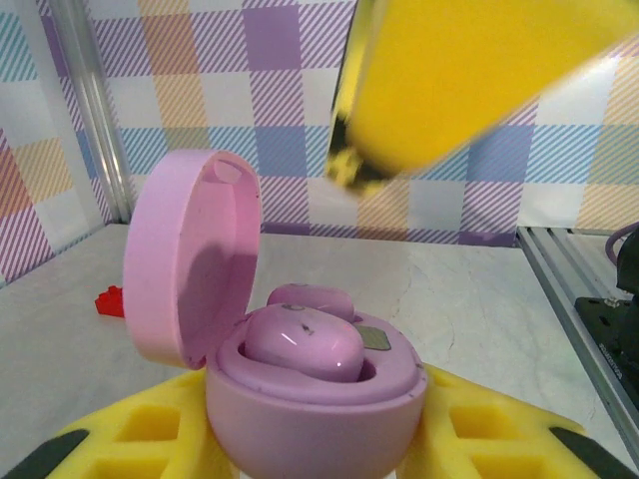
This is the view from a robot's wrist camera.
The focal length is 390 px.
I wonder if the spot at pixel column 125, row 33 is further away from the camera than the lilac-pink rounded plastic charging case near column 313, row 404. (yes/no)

yes

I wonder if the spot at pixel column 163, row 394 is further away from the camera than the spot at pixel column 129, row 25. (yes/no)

no

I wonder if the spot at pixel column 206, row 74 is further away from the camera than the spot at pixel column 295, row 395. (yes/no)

yes

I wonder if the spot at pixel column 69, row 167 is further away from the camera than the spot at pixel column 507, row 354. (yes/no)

yes

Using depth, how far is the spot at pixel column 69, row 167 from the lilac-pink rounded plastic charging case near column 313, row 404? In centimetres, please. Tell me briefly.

Approximately 76.7 cm.

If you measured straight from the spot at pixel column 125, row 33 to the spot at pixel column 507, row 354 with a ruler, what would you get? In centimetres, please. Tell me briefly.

About 73.1 cm, straight-line.

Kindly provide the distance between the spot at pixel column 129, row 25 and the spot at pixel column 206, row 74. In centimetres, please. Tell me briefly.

The distance is about 14.8 cm.

